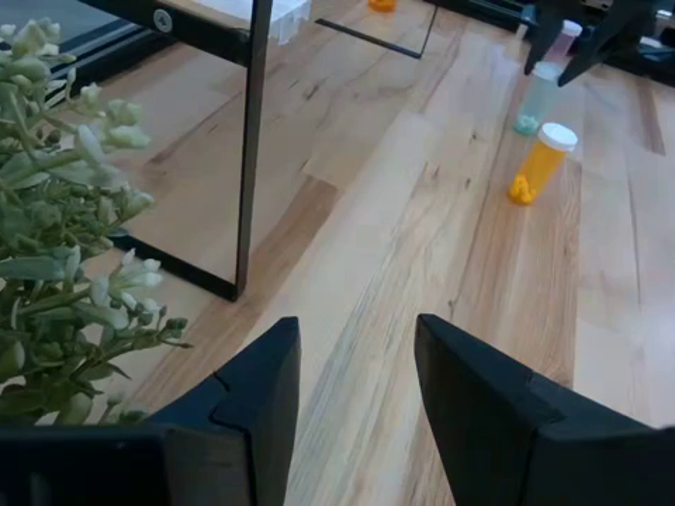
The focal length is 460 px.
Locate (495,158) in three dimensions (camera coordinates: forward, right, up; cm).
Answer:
(41.8, 14.2, 8.5)

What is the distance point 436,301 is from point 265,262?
0.358ft

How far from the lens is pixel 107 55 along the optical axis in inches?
14.84

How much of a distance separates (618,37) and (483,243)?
242 millimetres

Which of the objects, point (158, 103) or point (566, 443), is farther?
point (158, 103)

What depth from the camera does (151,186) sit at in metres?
0.301

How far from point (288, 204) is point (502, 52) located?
43.7 centimetres

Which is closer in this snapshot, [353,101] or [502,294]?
[502,294]

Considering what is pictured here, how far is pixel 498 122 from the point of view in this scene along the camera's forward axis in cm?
46.3

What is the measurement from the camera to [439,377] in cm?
9.0

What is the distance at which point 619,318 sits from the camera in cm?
31.1

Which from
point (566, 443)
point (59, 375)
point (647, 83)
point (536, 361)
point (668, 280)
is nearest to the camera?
point (566, 443)

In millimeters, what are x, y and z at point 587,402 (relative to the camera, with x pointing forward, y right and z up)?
(66, 36, -21)

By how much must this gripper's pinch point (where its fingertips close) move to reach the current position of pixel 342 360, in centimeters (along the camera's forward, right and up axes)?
(13.4, -0.2, -3.7)

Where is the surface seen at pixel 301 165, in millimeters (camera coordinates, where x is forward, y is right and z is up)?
(351, -28, 68)

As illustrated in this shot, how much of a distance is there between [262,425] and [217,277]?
205 millimetres

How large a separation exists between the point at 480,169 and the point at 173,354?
0.297 metres

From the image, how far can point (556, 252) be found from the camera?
345 millimetres

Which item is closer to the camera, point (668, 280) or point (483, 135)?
point (668, 280)

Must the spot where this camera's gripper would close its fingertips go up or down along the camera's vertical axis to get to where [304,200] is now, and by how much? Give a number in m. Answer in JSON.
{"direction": "up", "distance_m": 0.058}

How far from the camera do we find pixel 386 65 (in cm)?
50.3

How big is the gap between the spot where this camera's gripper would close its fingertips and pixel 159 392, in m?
0.141

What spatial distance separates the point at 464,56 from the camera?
562 mm

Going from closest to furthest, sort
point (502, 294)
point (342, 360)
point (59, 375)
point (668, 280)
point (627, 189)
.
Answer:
point (59, 375) → point (342, 360) → point (502, 294) → point (668, 280) → point (627, 189)

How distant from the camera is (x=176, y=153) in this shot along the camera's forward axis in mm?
329

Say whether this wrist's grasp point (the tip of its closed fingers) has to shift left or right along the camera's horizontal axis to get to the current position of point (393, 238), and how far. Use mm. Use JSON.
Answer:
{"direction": "right", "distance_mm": 33}

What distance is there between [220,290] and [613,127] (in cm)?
47.7
